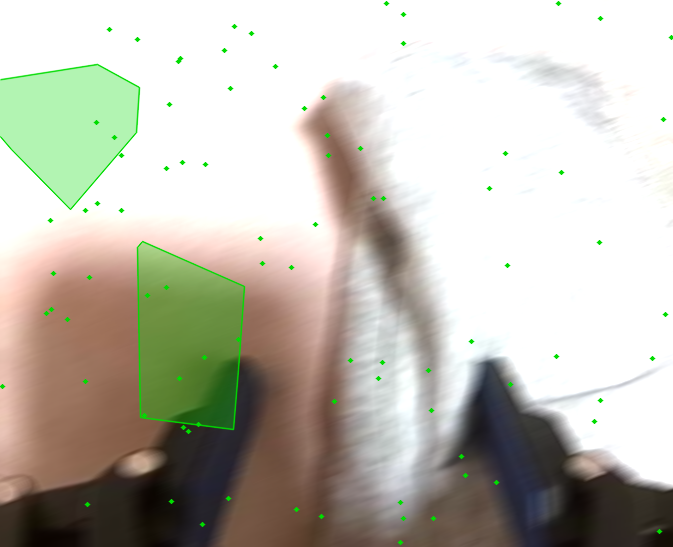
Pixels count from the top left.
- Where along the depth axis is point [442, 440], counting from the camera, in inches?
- 4.6 inches
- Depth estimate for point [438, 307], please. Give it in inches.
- 5.0 inches
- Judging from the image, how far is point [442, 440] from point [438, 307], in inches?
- 1.4 inches
